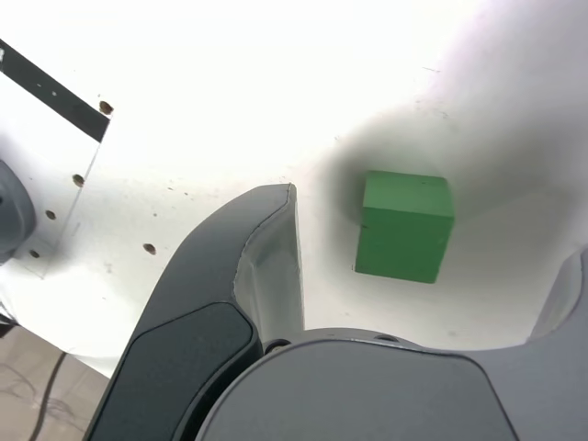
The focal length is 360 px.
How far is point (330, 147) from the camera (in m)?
0.191
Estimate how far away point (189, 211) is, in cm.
23.8
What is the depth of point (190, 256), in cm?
8.8
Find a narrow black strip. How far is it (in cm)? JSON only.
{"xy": [55, 90], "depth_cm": 21.0}
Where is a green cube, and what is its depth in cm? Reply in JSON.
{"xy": [404, 225], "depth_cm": 16.1}
